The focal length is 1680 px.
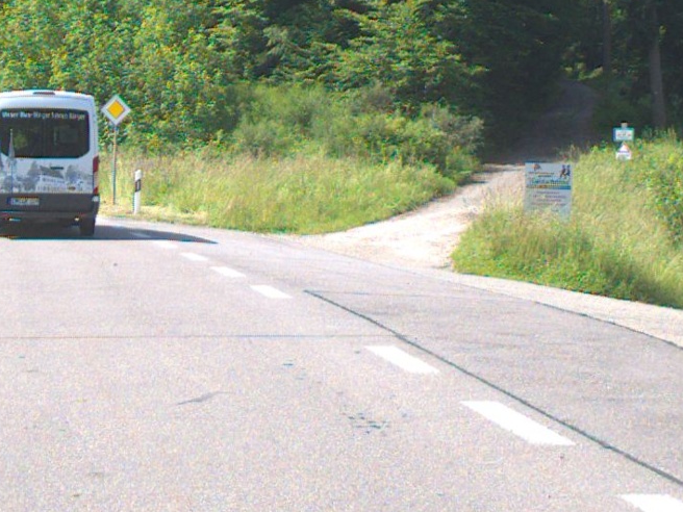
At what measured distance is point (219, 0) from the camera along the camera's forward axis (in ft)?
229

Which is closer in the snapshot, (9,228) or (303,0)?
(9,228)

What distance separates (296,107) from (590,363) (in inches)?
1660

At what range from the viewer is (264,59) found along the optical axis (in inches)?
2670

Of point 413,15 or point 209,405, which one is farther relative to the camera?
point 413,15

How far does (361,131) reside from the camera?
5184 centimetres

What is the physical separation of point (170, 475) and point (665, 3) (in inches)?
2652

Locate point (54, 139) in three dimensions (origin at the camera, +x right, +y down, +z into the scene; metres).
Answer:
(-4.83, -1.85, 28.06)

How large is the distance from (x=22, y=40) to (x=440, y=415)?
5927cm

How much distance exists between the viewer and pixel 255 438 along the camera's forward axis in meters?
9.12

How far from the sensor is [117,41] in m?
65.0

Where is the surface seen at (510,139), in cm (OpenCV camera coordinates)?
(737, -485, 7387)

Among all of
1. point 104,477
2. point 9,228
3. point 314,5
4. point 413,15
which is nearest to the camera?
point 104,477

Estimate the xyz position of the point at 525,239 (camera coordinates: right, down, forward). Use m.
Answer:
(3.16, -0.28, 29.37)

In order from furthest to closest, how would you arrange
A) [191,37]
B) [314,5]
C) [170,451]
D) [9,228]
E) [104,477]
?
1. [314,5]
2. [191,37]
3. [9,228]
4. [170,451]
5. [104,477]

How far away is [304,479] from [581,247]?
21.4 meters

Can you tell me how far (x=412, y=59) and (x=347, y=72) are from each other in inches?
174

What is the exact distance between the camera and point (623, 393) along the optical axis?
36.7 ft

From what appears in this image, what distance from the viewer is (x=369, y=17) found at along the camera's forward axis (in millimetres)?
65658

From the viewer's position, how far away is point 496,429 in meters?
9.62

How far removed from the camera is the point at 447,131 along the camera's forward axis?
2093 inches

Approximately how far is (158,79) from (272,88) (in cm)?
872

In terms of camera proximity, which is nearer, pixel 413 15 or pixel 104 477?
pixel 104 477
